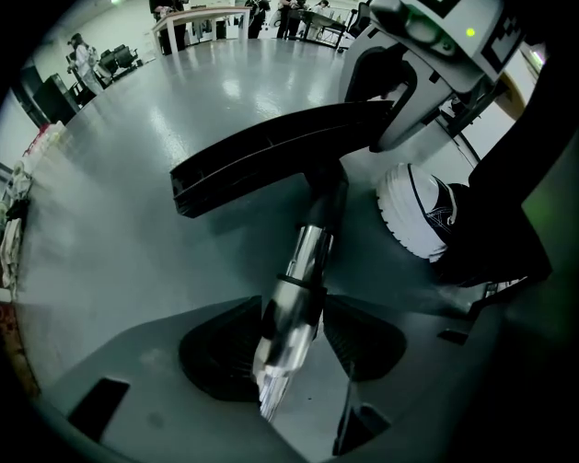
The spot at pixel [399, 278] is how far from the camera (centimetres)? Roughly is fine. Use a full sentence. From the viewpoint of this photo, the spot at pixel [399, 278] is 16 cm away.
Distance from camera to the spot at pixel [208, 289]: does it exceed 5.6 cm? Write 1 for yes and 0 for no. 1
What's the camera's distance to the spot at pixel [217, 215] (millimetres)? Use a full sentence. The z-distance from the camera to the spot at pixel [217, 215] is 150 mm.
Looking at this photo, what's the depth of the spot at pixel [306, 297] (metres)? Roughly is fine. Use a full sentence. The z-distance from the camera to the spot at pixel [306, 297] is 0.10 m.
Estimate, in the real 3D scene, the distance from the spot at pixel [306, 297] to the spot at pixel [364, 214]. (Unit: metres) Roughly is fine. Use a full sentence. The distance of the spot at pixel [306, 297] from the spot at pixel [364, 214] is about 0.14 m.
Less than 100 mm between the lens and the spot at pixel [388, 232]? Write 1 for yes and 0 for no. 0
